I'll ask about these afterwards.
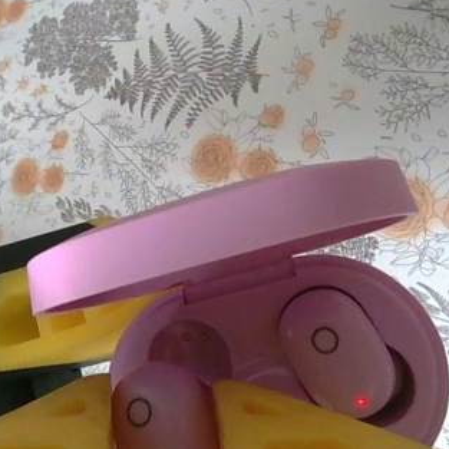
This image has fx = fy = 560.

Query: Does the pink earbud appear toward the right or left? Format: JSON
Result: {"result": "right"}
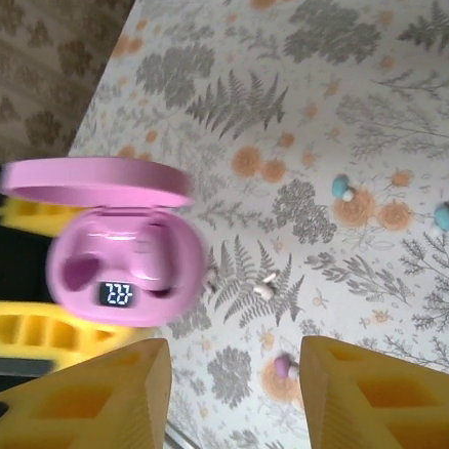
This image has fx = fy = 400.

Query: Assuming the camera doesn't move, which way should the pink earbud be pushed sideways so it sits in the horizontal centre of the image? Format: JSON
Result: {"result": "right"}
